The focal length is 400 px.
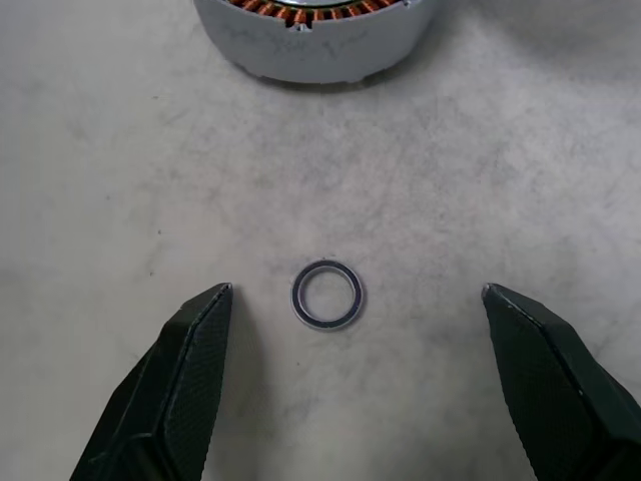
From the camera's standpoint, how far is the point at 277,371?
0.104 meters

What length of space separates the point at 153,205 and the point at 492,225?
10.5 cm

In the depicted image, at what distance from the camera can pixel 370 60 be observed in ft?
0.423

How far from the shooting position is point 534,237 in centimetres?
11.7

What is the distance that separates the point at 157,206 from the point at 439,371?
3.76 inches

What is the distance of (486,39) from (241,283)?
5.07 inches

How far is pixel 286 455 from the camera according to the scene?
9.6 centimetres

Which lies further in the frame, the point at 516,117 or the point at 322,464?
the point at 516,117

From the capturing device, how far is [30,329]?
107 millimetres

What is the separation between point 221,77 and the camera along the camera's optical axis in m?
0.143

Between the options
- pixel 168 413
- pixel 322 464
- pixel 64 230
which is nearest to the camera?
pixel 168 413

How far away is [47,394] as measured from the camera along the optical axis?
101 millimetres

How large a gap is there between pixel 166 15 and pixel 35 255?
0.346ft

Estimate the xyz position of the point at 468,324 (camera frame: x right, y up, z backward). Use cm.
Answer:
(4.2, -2.4, -10.8)

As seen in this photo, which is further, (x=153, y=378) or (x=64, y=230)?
(x=64, y=230)

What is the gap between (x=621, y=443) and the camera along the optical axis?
5.8 centimetres

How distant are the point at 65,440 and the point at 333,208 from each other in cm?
9.4

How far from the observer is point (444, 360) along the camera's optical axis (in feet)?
0.342

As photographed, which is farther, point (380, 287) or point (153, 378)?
point (380, 287)

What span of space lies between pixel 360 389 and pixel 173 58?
0.133 meters

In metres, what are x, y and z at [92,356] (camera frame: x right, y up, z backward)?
(-0.060, -0.032, -0.104)

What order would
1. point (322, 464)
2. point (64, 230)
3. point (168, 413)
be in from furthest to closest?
point (64, 230)
point (322, 464)
point (168, 413)

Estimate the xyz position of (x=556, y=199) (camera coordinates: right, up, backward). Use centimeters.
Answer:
(7.5, 1.2, -12.2)
